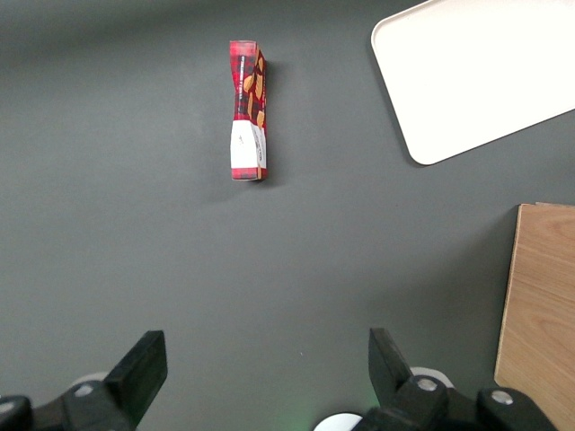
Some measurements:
box pixel:
(247,112)
measured depth of the spot at (326,129):
63.2 centimetres
measured distance the spot at (367,277) to the spot at (207,377):
37.9 centimetres
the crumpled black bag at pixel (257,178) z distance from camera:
Crumpled black bag not visible
